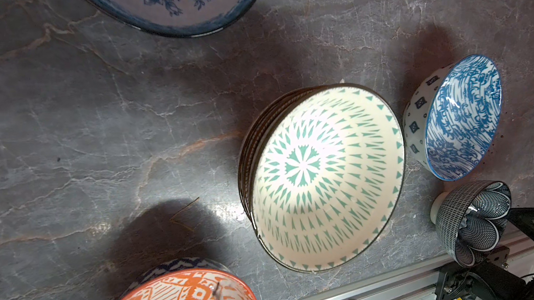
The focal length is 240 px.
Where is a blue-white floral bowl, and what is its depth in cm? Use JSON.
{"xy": [454, 107], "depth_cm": 29.2}
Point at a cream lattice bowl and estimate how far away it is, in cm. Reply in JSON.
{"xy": [319, 192], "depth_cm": 20.8}
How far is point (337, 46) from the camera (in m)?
0.230
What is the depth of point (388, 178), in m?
0.181
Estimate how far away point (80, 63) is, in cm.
15.9
